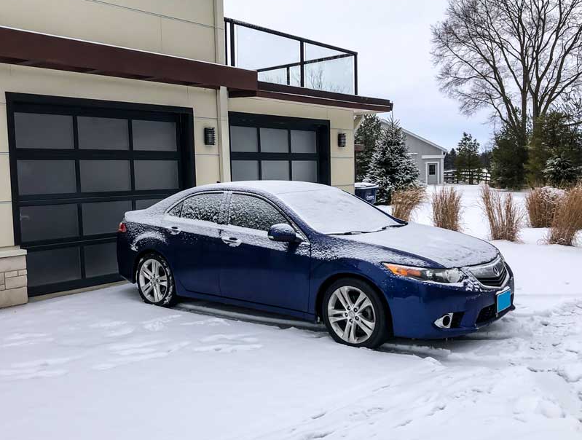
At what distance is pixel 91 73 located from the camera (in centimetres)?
824

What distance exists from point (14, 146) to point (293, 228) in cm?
387

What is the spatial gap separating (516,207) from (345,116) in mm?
3929

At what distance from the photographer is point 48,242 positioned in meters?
8.04

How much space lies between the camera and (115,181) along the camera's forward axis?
347 inches

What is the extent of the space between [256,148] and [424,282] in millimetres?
6466

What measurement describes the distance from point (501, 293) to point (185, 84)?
19.4ft

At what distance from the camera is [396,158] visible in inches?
1033

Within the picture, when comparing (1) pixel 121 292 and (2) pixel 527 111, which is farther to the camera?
(2) pixel 527 111

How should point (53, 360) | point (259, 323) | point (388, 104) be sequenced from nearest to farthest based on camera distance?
point (53, 360) → point (259, 323) → point (388, 104)

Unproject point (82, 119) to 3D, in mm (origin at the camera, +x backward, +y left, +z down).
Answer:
(-8361, 2856, -1382)

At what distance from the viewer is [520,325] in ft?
20.0

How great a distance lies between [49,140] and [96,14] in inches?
75.1

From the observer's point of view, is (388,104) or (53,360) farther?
(388,104)

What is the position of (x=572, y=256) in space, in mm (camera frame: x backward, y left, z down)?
(-9614, -4475, 573)

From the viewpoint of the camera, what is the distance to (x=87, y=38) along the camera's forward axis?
834 cm

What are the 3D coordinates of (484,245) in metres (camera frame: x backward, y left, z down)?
(-6.33, -2.02, 0.26)

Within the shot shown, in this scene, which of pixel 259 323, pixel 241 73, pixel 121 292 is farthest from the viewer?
pixel 241 73

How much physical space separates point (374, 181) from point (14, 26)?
1988cm

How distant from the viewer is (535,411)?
13.0ft

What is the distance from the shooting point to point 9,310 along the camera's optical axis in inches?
286

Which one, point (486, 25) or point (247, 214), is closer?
point (247, 214)

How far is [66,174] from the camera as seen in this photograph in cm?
820
